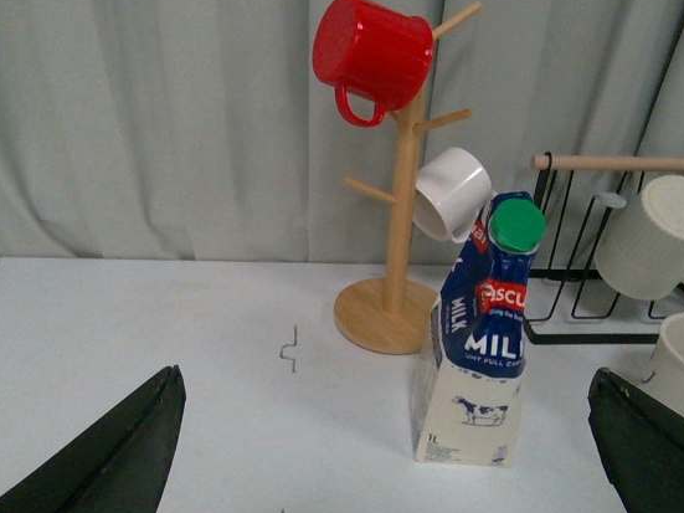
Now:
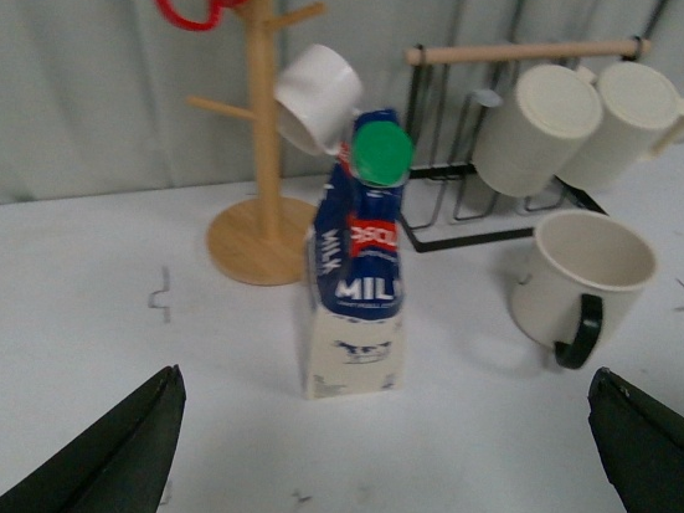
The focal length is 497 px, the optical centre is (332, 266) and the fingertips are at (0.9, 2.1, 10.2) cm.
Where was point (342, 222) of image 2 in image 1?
[470, 291]
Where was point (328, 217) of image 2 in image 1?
[455, 288]
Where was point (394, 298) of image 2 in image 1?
[518, 358]
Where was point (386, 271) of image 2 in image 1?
[513, 331]
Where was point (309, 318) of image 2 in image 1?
[431, 374]
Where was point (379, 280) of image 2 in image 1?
[505, 338]
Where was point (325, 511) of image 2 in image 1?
out of view
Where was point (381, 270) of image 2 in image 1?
[508, 329]
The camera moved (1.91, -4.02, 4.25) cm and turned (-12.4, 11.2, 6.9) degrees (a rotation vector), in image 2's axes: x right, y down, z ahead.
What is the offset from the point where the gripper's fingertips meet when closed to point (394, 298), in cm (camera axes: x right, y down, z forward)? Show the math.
In image 1: (518, 358)
Lens distortion: small
With the camera's turn undone = (518, 358) rotated by (12.4, -11.2, -6.9) degrees = (415, 232)
Shift in y = 232 - 298 = -66 px
Pixels from centre = 232 - 266 = -34 px
Depth = (focal length * move down - pixels from centre * move ahead) / shift = (497 * (-4.02) - (-34) * 4.25) / (-66) = (-1997.94 - (-144.5)) / (-66) = -1853.44 / (-66) = 28.1 cm
Right of the camera = (x - centre x) * depth / focal length = (394 - 332) * 28.1 / 497 = 3.5 cm
Down from the camera = (y - centre y) * depth / focal length = (298 - 266) * 28.1 / 497 = 1.8 cm
From the fingertips = (right, down, depth) - fingertips = (3.5, 1.8, 28.1) - (0.9, 2.1, 10.2) = (2.6, -0.3, 17.9) cm
Would closing now pinch that exact spot? no
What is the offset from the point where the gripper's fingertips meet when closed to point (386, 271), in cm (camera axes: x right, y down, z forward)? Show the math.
In image 1: (513, 331)
Lens distortion: small
With the camera's turn undone = (513, 331) rotated by (12.4, -11.2, -6.9) degrees = (409, 207)
Shift in y = 207 - 271 = -64 px
Pixels from centre = 207 - 266 = -59 px
Depth = (focal length * move down - pixels from centre * move ahead) / shift = (497 * (-4.02) - (-59) * 4.25) / (-64) = (-1997.94 - (-250.75)) / (-64) = -1747.19 / (-64) = 27.3 cm
Right of the camera = (x - centre x) * depth / focal length = (386 - 332) * 27.3 / 497 = 3.0 cm
Down from the camera = (y - centre y) * depth / focal length = (271 - 266) * 27.3 / 497 = 0.3 cm
From the fingertips = (right, down, depth) - fingertips = (3.0, 0.3, 27.3) - (0.9, 2.1, 10.2) = (2.1, -1.8, 17.1) cm
Would closing now pinch that exact spot? no
